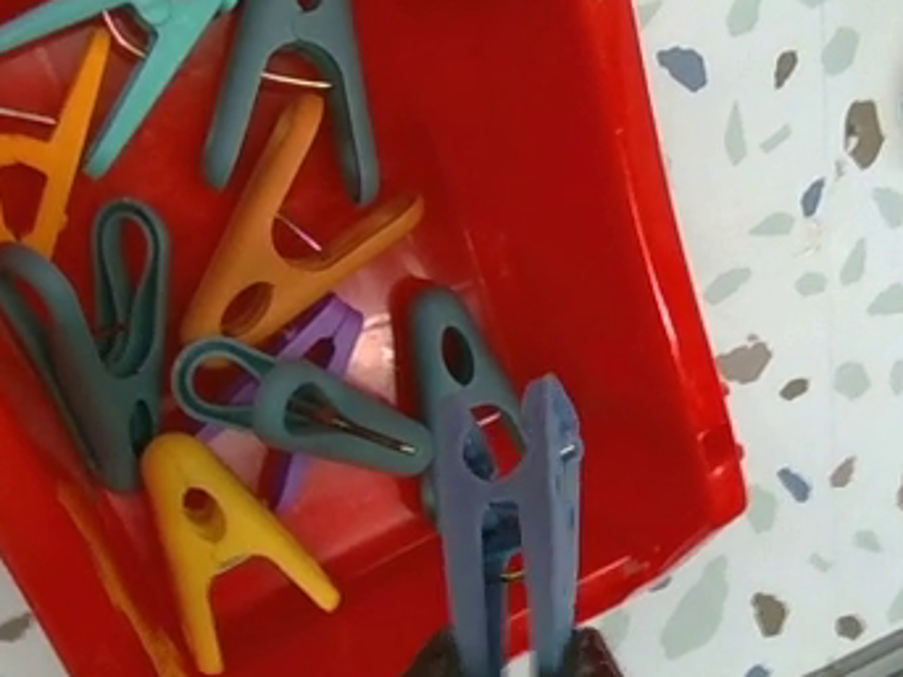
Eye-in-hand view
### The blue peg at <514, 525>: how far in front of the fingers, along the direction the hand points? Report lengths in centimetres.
0.8 centimetres.

